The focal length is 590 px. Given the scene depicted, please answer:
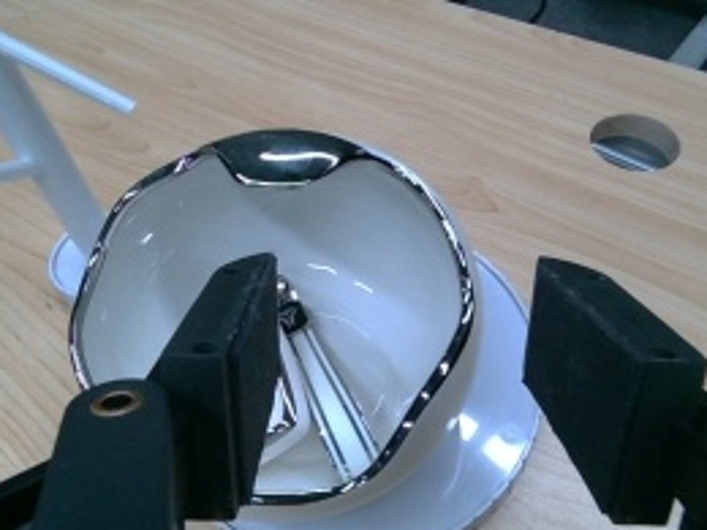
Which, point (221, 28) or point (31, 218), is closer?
point (31, 218)

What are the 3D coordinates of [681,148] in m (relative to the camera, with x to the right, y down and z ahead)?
(0.187, -0.067, 0.338)

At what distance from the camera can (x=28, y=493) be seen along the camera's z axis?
6.6 centimetres

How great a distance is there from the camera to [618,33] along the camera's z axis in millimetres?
1440

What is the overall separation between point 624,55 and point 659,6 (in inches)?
53.10

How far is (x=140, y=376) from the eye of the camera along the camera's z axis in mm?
213

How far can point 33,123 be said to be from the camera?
9.39 inches

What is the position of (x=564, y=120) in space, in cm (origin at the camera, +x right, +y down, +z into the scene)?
(12.7, -8.7, 35.9)

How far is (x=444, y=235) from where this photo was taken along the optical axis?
18.2 cm

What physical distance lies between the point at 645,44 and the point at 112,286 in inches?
59.97

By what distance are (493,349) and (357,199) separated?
0.094m

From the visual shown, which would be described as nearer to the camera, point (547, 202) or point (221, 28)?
point (547, 202)

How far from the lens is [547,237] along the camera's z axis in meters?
0.307

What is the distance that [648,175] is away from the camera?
1.074 feet

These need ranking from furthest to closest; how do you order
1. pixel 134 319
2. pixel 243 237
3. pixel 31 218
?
pixel 31 218, pixel 243 237, pixel 134 319

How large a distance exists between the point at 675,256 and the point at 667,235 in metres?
0.014

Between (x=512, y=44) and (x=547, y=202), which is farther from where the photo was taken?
(x=512, y=44)

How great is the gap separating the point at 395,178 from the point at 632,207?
0.181 metres

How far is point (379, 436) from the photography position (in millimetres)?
209

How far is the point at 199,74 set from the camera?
0.421 metres

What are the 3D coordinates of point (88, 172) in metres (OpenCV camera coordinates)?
(-0.166, -0.058, 0.370)

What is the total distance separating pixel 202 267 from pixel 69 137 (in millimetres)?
208

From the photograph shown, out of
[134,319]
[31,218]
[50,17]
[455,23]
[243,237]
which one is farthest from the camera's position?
[50,17]
